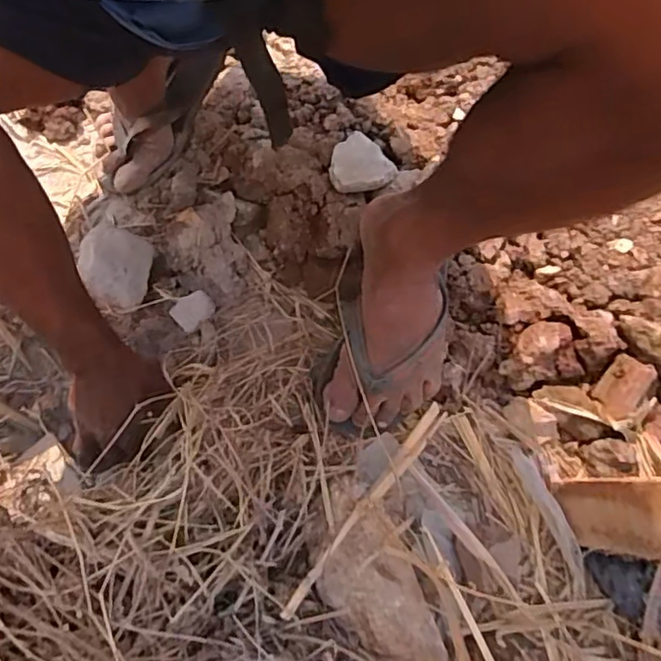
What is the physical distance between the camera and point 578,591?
2.010 feet

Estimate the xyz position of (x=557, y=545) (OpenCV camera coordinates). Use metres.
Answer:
(0.200, 0.190, 0.618)

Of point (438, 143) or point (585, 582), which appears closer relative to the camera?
point (585, 582)

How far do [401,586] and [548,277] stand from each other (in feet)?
1.121

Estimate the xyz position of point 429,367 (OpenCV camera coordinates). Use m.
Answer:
(0.088, 0.030, 0.596)

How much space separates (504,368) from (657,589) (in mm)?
208

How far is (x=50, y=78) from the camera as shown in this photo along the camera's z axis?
0.602 m

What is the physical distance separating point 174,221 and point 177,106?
13.1cm

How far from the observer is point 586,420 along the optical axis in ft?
2.043

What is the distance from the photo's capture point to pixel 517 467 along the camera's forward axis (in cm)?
62.2

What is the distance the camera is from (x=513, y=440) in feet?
2.060

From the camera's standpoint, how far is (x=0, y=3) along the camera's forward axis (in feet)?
1.315

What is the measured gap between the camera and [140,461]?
0.510 meters

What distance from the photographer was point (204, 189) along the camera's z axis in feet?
2.198

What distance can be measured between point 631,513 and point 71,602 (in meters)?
0.424

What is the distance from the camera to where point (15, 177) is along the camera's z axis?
1.261ft

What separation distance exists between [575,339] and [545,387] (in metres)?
0.054

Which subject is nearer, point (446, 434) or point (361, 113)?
point (446, 434)

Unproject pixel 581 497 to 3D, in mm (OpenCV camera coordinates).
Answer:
(213, 140, 588)

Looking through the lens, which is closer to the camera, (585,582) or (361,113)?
(585,582)

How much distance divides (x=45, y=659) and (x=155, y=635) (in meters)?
0.076
